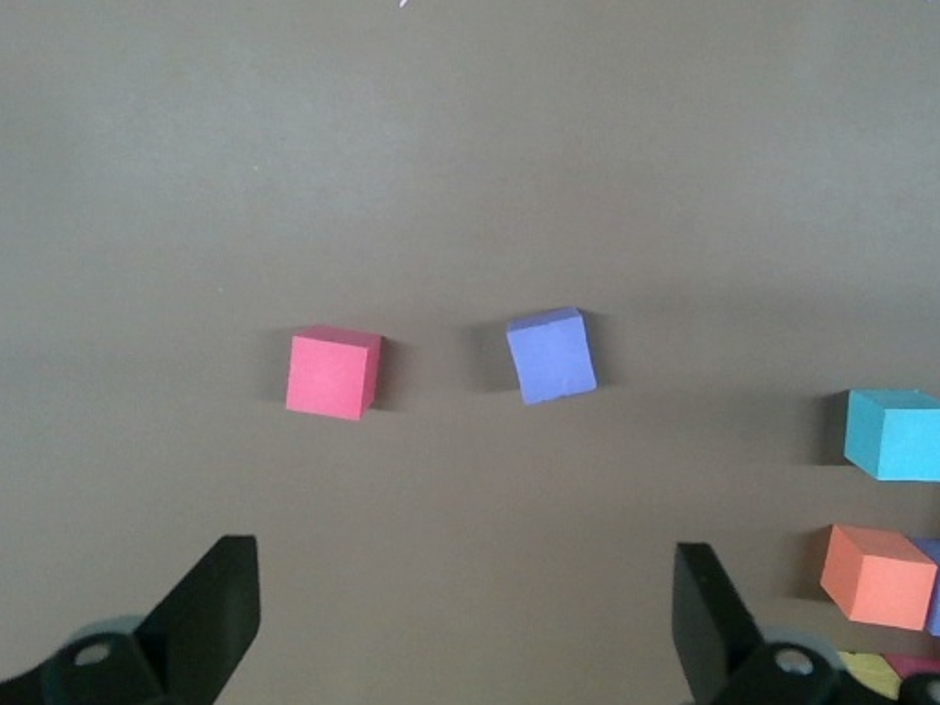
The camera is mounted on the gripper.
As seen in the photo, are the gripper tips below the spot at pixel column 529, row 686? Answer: No.
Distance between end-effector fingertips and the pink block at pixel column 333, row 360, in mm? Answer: The gap is 405 mm.
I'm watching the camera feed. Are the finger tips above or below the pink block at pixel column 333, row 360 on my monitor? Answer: The finger tips appear below the pink block at pixel column 333, row 360 in the camera image.
